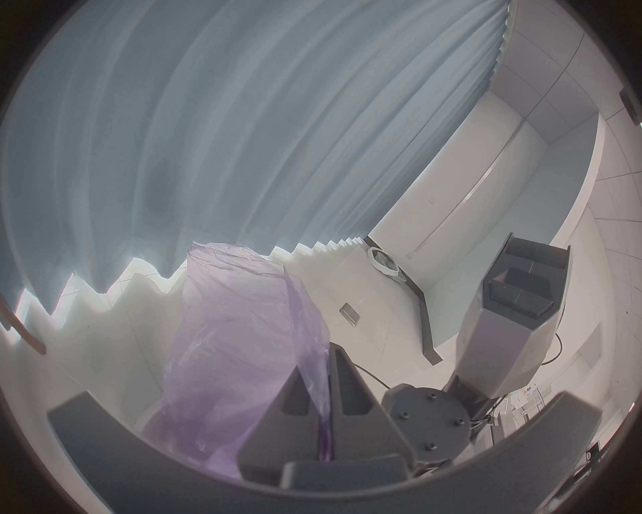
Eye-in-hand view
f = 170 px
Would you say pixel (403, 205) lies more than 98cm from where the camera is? Yep
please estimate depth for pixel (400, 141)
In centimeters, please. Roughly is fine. About 82cm.
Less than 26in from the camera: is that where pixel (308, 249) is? Nope
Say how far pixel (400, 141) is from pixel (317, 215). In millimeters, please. Looks like 651mm.
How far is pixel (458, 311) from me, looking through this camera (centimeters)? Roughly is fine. About 110cm from the camera.
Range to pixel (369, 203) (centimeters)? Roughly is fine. About 130cm from the camera.
